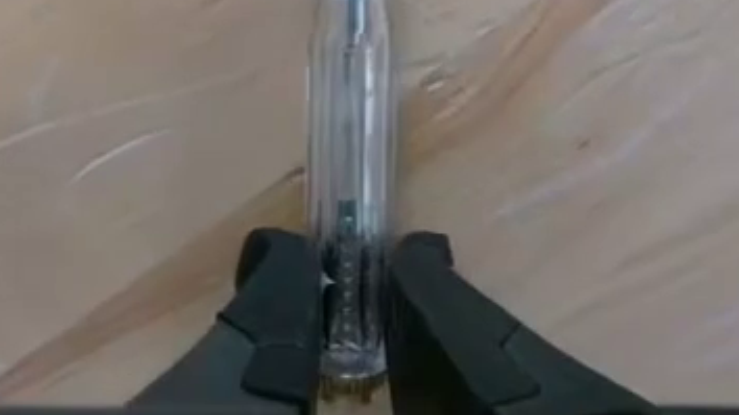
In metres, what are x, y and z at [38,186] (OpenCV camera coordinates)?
(-0.047, -0.003, 0.091)

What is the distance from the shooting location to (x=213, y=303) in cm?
9.8

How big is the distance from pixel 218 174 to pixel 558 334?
54 millimetres

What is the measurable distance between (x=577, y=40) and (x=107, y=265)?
7.3 cm

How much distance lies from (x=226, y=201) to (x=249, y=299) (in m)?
0.019

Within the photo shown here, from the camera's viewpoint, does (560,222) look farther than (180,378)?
Yes

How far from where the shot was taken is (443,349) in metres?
0.073

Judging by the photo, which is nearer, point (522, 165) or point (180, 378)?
point (180, 378)

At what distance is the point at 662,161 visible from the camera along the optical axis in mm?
100

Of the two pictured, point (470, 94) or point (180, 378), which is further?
point (470, 94)

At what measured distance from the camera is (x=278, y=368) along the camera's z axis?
0.066 m

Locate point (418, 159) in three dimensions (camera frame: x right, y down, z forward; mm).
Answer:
(6, -7, 96)

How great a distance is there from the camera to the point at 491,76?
9.4 centimetres

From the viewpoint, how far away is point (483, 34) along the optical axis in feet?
0.305

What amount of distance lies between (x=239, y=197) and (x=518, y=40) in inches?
1.74

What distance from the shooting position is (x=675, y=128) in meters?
0.099

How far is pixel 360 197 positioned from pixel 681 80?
0.047 meters

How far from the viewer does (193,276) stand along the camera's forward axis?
0.096m

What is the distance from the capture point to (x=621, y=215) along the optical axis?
0.101 metres

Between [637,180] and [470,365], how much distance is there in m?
0.046

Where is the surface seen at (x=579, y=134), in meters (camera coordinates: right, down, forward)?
(0.029, -0.010, 0.098)
